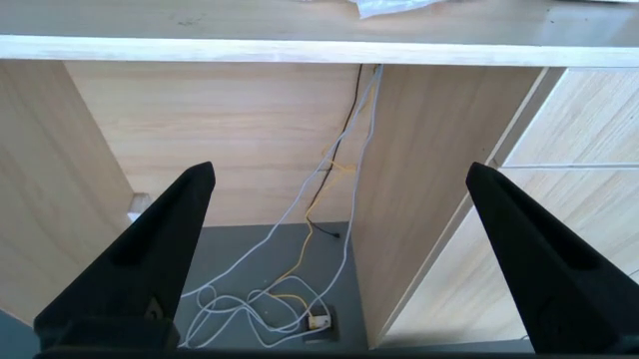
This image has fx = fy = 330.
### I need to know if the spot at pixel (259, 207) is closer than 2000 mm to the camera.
Yes

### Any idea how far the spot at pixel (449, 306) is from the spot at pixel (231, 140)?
My estimate is 685 mm.

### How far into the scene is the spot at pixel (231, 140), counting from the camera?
Roughly 924 mm from the viewpoint.

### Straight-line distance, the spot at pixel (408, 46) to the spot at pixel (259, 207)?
Estimated: 964 mm.

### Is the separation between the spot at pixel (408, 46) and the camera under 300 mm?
Yes

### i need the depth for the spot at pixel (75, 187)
I'd estimate 753 mm.

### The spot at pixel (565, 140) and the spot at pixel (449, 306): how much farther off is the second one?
The spot at pixel (449, 306) sits 364 mm further back.

